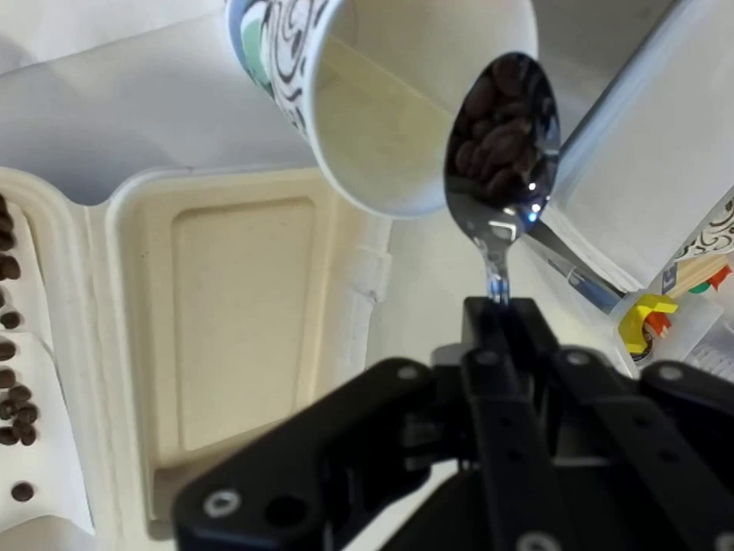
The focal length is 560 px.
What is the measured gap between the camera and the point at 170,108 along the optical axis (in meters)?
0.257

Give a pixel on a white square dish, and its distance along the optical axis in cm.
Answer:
[60,261], 22.9 cm

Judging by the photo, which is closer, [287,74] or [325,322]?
[287,74]

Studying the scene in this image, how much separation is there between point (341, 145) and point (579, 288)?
214 mm

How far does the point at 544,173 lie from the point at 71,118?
194 mm

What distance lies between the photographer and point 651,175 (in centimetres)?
25.0

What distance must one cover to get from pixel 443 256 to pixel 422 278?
0.021 metres

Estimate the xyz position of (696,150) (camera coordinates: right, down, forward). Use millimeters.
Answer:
(156, -59, 258)

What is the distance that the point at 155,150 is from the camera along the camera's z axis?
26.3 centimetres

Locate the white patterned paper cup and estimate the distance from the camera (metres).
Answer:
(387, 129), 0.222 metres

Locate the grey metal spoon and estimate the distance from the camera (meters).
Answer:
(486, 223), 0.163 meters

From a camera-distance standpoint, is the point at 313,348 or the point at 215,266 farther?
the point at 313,348

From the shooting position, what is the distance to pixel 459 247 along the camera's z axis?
1.315 ft

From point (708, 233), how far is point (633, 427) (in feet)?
1.163

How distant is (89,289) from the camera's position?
23.5 cm

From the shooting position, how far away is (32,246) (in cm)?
24.5

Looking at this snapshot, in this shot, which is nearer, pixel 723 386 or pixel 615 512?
pixel 615 512

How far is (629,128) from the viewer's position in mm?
227

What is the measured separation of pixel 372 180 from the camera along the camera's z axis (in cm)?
20.6

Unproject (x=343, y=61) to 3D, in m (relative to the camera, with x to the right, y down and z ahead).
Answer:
(-0.009, -0.084, 0.221)
